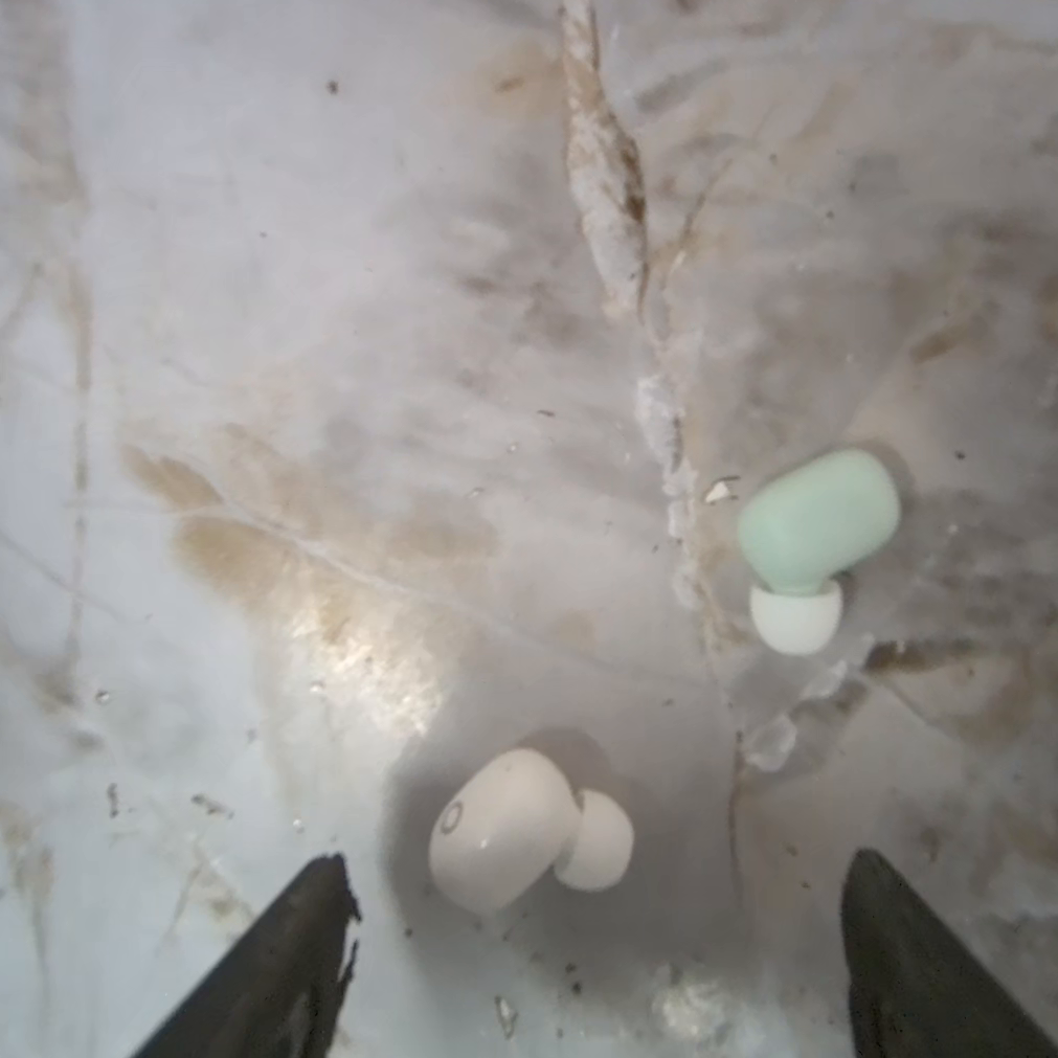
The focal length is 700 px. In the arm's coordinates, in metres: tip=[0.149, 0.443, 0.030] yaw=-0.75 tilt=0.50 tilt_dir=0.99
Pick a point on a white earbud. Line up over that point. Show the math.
White earbud: at (503, 835)
Going straight down, the gripper lands at: (596, 851)
Gap right in the image ≈ -0.013 m
Gap up in the image ≈ 0.005 m
Image right, in the arm's axes = (cos(yaw), sin(yaw)) = (cos(-0.75), sin(-0.75)) = (0.732, -0.682)
Image up, in the arm's axes = (-sin(yaw), cos(yaw)) = (0.682, 0.732)
Move = gap right * image right + gap up * image up = -0.013 * (0.732, -0.682) + 0.005 * (0.682, 0.732) = (-0.006, 0.013) m
Goal = tip + move = (0.149, 0.443) + (-0.006, 0.013) = (0.143, 0.456) m
Distance to move = sqrt((-0.006)^2 + 0.013^2) = 0.014 m
Lined up before moving (within 0.02 m)? 0.014 < 0.02, so yes
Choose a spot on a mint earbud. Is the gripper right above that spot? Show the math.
Mint earbud: at (817, 521)
Going straight down, the gripper lands at: (596, 851)
Gap right in the image ≈ 0.031 m
Gap up in the image ≈ 0.046 m
Image right, in the arm's axes = (cos(yaw), sin(yaw)) = (cos(-0.75), sin(-0.75)) = (0.732, -0.682)
Image up, in the arm's axes = (-sin(yaw), cos(yaw)) = (0.682, 0.732)
Move = gap right * image right + gap up * image up = 0.031 * (0.732, -0.682) + 0.046 * (0.682, 0.732) = (0.054, 0.013) m
Goal = tip + move = (0.149, 0.443) + (0.054, 0.013) = (0.203, 0.456) m
Distance to move = sqrt(0.054^2 + 0.013^2) = 0.056 m
Lined up (within 0.02 m)? 0.056 >= 0.02, so no
